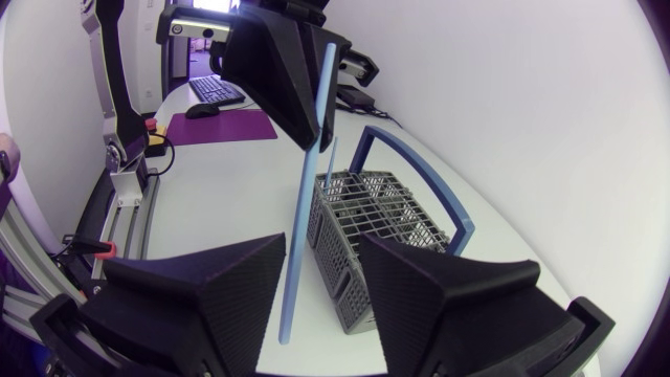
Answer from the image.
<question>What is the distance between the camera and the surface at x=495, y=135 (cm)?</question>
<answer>60.0 cm</answer>
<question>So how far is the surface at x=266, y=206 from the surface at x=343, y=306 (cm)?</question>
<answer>25.0 cm</answer>
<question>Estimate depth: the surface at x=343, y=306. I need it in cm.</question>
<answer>27.6 cm</answer>
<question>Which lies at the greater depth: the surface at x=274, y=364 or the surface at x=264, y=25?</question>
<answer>The surface at x=274, y=364</answer>
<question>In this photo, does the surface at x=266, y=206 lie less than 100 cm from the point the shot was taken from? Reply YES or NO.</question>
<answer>YES</answer>
